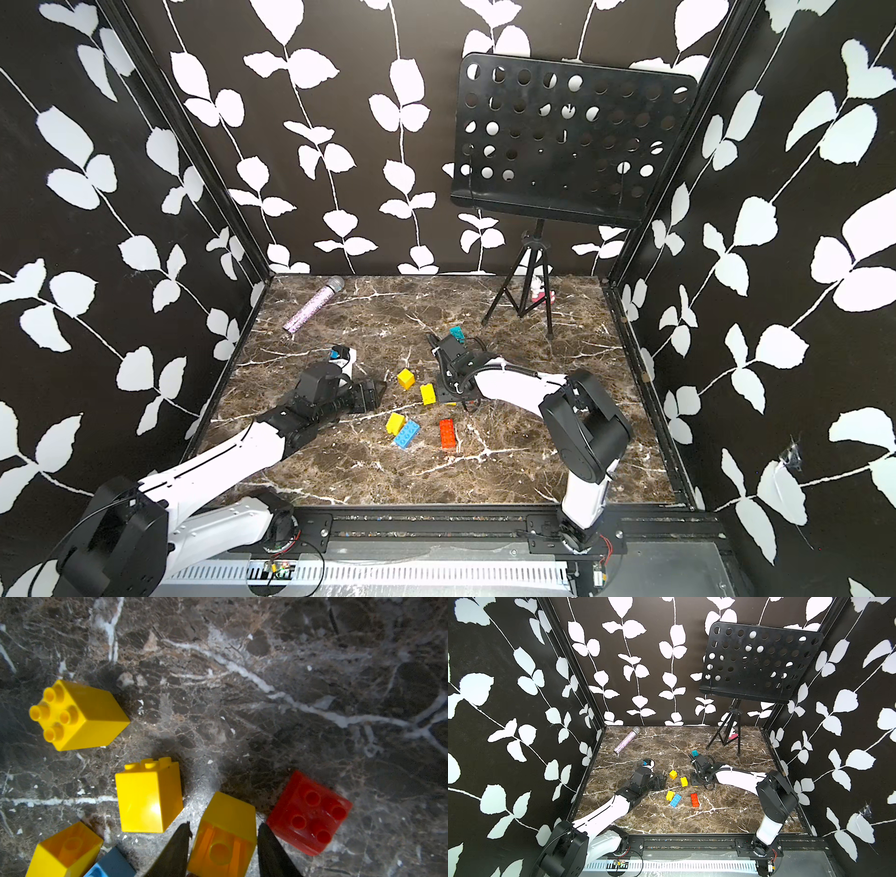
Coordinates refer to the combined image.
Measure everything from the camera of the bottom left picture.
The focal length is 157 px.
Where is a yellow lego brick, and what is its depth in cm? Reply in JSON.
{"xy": [228, 815], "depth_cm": 9.7}
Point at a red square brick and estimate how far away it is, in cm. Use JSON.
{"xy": [309, 812], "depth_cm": 9.8}
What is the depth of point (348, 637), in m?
0.103
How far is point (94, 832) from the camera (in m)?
0.153
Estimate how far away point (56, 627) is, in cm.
14.2
